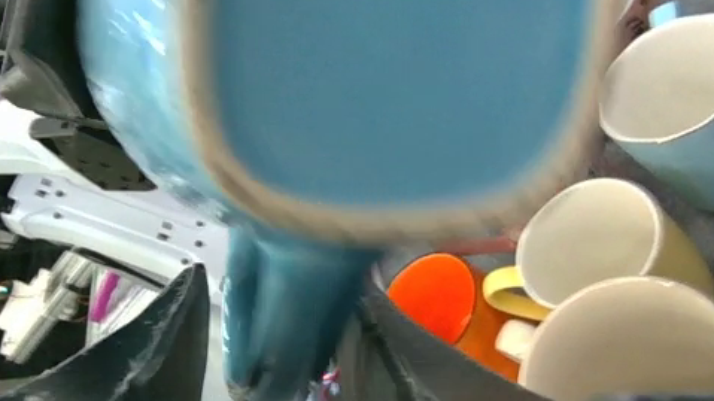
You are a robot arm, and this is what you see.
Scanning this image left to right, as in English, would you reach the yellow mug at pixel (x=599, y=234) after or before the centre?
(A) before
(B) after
(B) after
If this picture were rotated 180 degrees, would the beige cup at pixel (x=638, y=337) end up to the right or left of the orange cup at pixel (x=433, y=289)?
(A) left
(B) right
(A) left
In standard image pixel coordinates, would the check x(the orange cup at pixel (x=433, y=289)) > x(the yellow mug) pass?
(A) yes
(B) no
(B) no
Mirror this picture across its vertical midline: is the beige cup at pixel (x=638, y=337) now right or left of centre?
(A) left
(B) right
(A) left
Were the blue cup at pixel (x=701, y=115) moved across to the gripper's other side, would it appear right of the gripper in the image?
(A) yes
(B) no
(B) no
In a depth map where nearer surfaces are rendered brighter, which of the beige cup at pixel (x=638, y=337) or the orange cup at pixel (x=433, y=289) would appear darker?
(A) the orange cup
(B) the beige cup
(A) the orange cup
